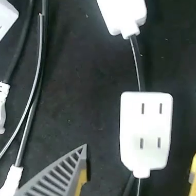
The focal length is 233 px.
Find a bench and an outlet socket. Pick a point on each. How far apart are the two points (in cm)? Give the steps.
Bench: at (71, 86), depth ≈ 17.6 cm
Outlet socket: at (146, 123), depth ≈ 13.7 cm
Gap in the image plane ≈ 5.6 cm
Depth gap = 17.6 − 13.7 = 3.9 cm
Straight-line distance = √(gap in the image plane² + depth gap²) = √(5.6² + 3.9²) = 6.8 cm
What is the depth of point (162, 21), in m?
0.165
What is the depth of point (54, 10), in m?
0.179
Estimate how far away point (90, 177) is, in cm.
17.3
